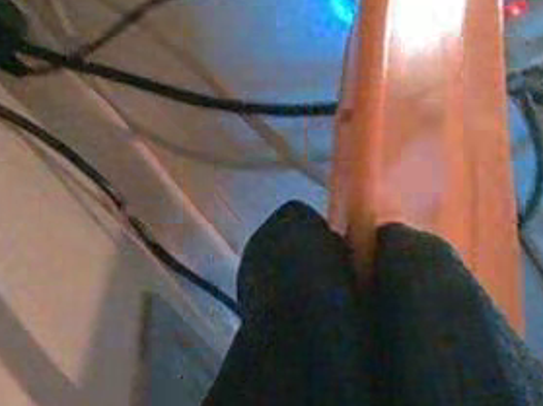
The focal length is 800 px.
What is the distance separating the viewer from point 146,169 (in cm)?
50.0

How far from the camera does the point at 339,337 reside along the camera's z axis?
68 millimetres

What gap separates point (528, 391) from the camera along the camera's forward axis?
6.6 cm

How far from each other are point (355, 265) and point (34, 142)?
14.98 inches

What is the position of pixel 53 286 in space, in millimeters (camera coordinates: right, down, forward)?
(-98, 38, 352)

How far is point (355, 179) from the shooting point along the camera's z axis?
0.094 meters

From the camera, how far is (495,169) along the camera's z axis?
0.219 metres

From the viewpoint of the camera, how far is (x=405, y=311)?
0.075m

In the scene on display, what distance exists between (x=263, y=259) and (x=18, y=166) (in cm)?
34.6

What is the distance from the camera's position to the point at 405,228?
89 millimetres

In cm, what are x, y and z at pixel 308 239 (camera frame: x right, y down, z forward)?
(0.4, 0.4, 8.2)

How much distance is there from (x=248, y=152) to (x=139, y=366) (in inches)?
6.94

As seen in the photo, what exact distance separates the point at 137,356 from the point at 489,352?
33.3 cm

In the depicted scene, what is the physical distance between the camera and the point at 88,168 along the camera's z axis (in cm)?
45.2

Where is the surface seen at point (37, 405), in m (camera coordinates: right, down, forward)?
(-0.084, 0.073, 0.282)

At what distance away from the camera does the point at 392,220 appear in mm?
94
